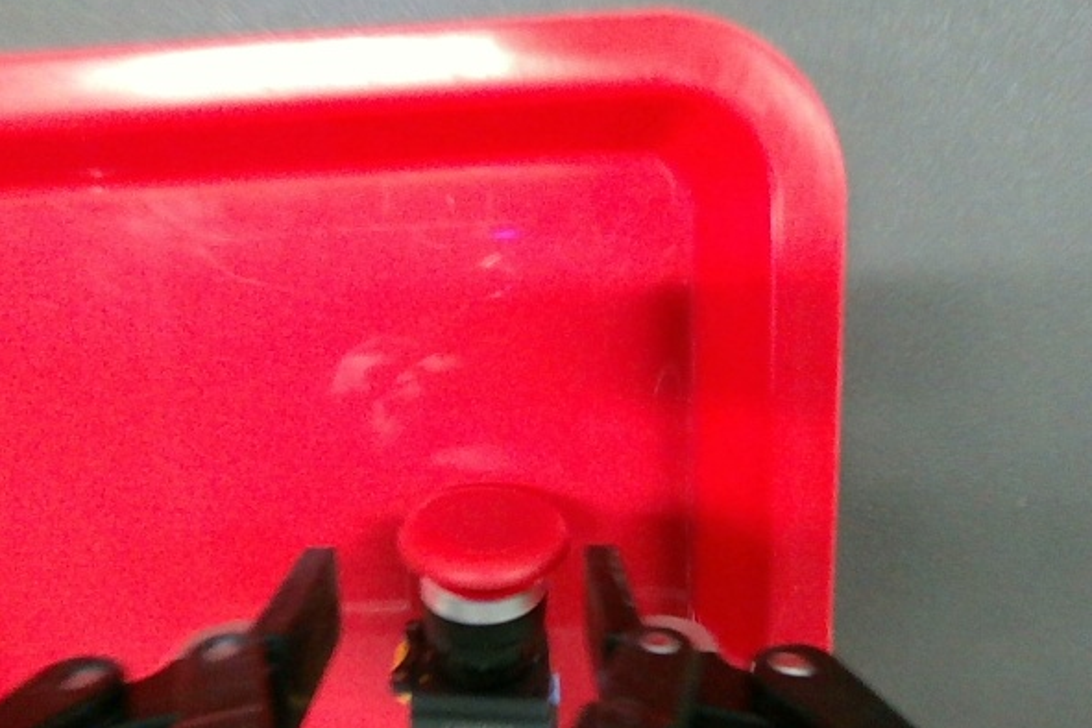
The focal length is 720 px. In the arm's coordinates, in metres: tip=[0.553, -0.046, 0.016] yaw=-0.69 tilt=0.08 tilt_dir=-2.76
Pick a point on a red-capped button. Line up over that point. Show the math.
Red-capped button: pixel (485, 540)
Spot straight below the gripper: (461, 613)
Error right in the picture ≈ 0.007 m
Error up in the picture ≈ 0.020 m
Picture right, in the arm's axes = (cos(yaw), sin(yaw)) = (cos(-0.69), sin(-0.69)) = (0.771, -0.637)
Picture up, in the arm's axes = (-sin(yaw), cos(yaw)) = (0.637, 0.771)
Move = error right × picture right + error up × picture up = 0.007 × (0.771, -0.637) + 0.020 × (0.637, 0.771) = (0.018, 0.011) m
New position = tip + move = (0.553, -0.046) + (0.018, 0.011) = (0.571, -0.035) m
Distance to move = √(0.018² + 0.011²) = 0.021 m
Lined up already (within 0.02 m)? 0.021 ≥ 0.02, so no
